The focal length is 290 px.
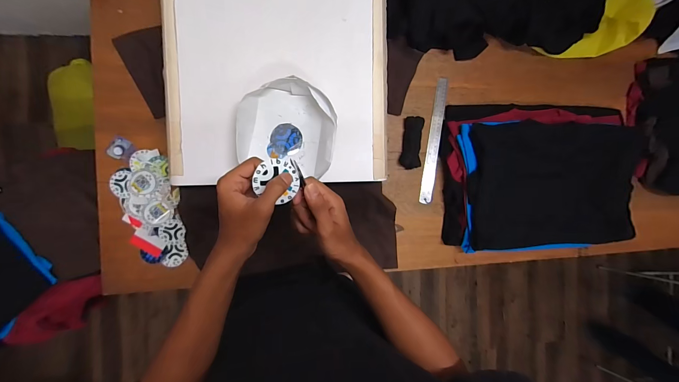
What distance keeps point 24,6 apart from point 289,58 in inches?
60.86

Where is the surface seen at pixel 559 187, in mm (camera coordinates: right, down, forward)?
(602, -9, 804)

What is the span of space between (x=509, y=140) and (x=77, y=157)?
3.871 ft

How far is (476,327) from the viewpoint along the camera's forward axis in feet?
5.442

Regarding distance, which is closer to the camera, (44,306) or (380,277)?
(380,277)

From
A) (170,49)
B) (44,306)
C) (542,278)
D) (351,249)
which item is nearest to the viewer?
(351,249)

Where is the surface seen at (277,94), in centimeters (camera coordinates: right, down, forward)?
(-11.3, -17.5, 53.5)

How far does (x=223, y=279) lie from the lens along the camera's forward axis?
0.350 m

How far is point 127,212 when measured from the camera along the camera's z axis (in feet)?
2.092

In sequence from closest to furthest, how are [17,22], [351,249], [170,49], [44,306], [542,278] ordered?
[351,249] → [170,49] → [44,306] → [17,22] → [542,278]

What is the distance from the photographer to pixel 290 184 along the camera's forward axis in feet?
1.201

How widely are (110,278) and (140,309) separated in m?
0.896

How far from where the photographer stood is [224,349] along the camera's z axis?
0.641 meters

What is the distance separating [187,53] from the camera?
50.8 cm

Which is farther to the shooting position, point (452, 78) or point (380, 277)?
point (452, 78)

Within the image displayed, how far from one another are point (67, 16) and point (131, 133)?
124.4cm

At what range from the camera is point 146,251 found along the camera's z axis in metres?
0.650

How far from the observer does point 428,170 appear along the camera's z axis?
2.503 feet

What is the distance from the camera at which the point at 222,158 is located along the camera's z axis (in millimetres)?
531

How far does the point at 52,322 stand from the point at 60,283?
0.534 ft

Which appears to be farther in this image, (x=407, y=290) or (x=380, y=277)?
(x=407, y=290)

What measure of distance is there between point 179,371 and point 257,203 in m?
0.210

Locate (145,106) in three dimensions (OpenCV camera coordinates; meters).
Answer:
(-0.433, -0.188, 0.656)
